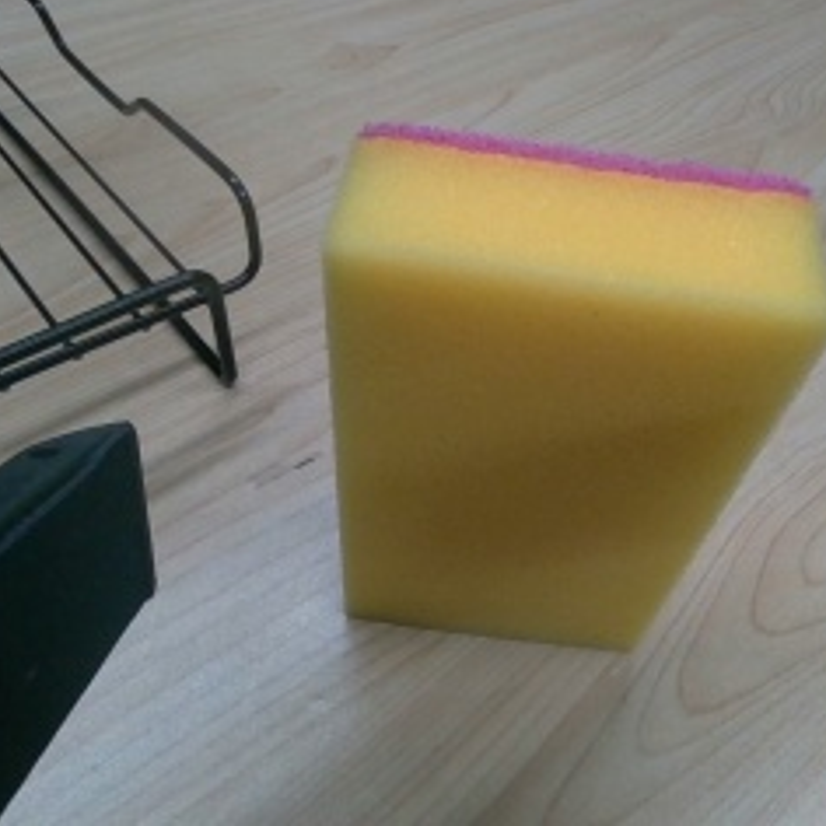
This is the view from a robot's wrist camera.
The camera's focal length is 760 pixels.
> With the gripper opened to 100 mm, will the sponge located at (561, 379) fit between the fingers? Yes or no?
Yes.
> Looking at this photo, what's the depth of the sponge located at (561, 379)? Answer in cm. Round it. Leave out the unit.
11
